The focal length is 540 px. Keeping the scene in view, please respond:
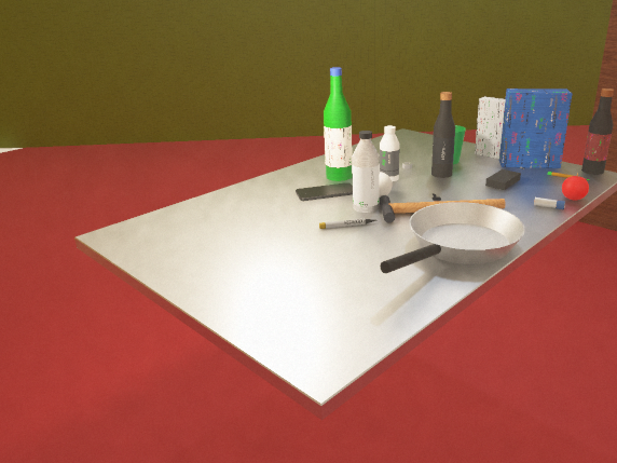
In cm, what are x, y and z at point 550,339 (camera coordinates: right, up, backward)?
(93.1, -41.4, -201.7)

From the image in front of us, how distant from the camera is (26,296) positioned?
2.554m

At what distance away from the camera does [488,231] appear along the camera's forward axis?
1180mm

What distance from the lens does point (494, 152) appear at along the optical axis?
1.643m

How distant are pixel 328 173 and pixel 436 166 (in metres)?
0.305

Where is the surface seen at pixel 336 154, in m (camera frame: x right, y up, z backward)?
(0.077, 0.211, -1.496)

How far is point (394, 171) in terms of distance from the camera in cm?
149.2

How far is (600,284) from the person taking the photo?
234.4 centimetres

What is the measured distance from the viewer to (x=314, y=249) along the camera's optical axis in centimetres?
115.6

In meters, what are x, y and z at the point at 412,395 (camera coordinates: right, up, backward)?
(0.351, -0.552, -1.801)

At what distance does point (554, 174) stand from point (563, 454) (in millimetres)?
820

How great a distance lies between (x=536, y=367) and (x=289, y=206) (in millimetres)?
1139

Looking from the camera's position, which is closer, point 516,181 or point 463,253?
point 463,253

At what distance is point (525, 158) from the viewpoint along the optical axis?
154.3 cm

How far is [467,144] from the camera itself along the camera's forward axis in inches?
70.63

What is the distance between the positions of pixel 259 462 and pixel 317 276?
0.820 m

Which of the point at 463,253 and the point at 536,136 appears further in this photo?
the point at 536,136

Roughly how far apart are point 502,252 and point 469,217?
0.194 m

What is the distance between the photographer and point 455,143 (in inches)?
62.04

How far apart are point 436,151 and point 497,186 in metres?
0.195
